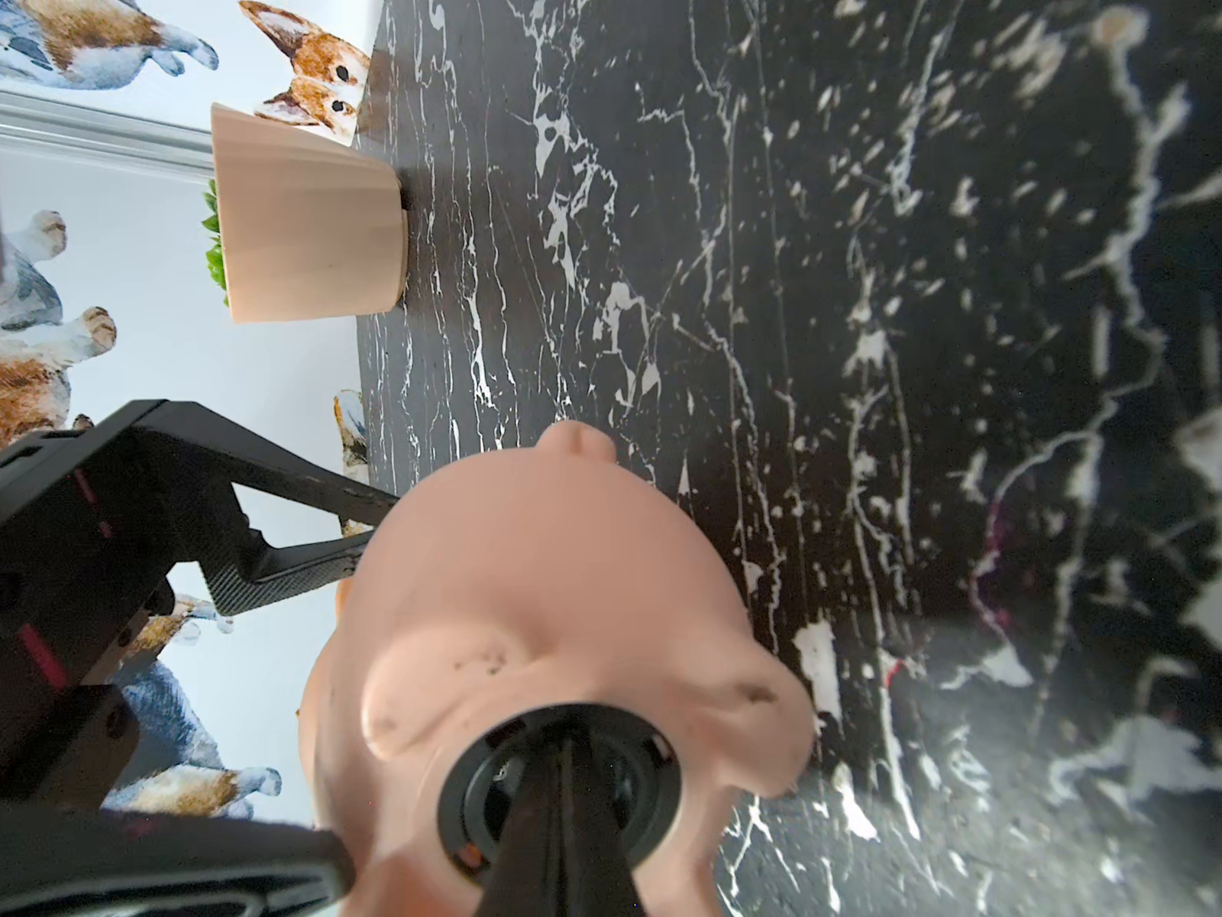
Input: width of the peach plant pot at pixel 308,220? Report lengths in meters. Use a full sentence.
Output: For the peach plant pot at pixel 308,220, the width is 0.12 meters.
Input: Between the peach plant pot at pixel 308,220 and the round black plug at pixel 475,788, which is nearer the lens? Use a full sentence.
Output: Measured from the camera, the closer of the round black plug at pixel 475,788 and the peach plant pot at pixel 308,220 is the round black plug.
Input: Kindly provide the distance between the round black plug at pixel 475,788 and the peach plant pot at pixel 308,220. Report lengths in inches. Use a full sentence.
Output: The distance separating the round black plug at pixel 475,788 and the peach plant pot at pixel 308,220 is roughly 14 inches.
